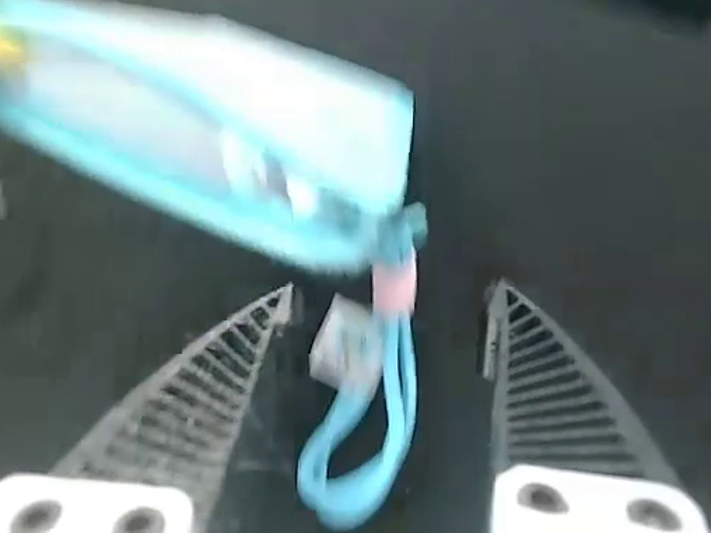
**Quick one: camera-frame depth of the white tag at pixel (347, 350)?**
It's about 9.9 inches away.

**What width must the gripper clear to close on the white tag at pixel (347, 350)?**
About 1.1 inches.

